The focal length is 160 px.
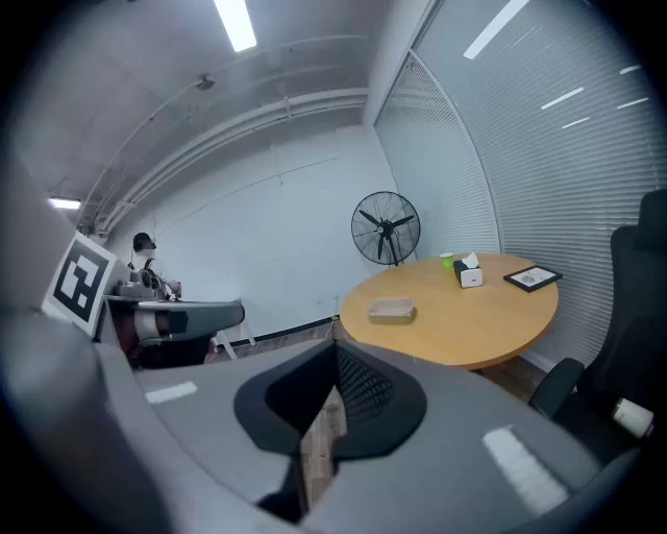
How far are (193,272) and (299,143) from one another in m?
2.45

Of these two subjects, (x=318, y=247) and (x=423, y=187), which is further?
(x=318, y=247)

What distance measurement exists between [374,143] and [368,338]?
2289mm

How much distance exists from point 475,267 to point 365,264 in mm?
1595

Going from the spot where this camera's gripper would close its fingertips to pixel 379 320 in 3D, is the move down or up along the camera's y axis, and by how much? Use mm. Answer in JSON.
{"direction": "down", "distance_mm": 144}

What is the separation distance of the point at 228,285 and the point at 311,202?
63.84 inches

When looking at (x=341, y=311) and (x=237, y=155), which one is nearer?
(x=341, y=311)

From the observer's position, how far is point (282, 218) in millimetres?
1942

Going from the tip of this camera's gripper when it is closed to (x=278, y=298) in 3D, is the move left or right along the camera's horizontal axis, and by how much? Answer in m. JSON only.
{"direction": "left", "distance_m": 0.771}

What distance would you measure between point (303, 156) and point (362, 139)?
0.87 m

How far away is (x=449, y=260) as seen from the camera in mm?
757

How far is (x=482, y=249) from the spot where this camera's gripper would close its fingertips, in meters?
1.31

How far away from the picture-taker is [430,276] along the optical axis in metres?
0.76

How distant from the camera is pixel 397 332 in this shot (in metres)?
0.45

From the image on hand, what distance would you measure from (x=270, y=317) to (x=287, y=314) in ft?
0.83

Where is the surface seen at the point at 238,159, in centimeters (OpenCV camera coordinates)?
(-138.8, -148.7, 178.9)

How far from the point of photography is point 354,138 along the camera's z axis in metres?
1.88

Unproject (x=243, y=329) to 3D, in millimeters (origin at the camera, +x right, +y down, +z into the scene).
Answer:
(-1326, 942, 1980)

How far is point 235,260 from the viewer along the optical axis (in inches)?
76.70

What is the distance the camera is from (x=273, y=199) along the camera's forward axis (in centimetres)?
190.5

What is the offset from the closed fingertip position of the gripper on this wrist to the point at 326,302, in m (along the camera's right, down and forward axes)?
(-0.116, 0.489, 2.013)

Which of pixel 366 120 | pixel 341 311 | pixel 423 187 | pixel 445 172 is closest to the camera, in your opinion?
pixel 341 311

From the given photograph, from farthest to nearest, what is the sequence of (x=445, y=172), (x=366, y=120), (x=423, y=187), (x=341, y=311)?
(x=366, y=120), (x=423, y=187), (x=445, y=172), (x=341, y=311)

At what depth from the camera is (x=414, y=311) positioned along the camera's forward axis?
525mm

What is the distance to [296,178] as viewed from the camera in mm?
1899

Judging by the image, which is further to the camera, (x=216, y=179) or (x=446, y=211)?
(x=216, y=179)

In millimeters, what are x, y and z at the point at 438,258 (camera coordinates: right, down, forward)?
(735, -38, 1014)
